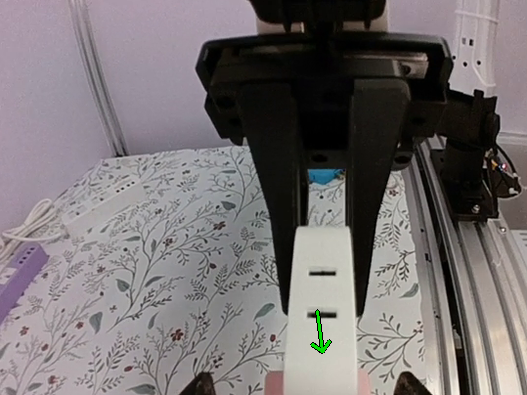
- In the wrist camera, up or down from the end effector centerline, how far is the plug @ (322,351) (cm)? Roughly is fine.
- Up: 3 cm
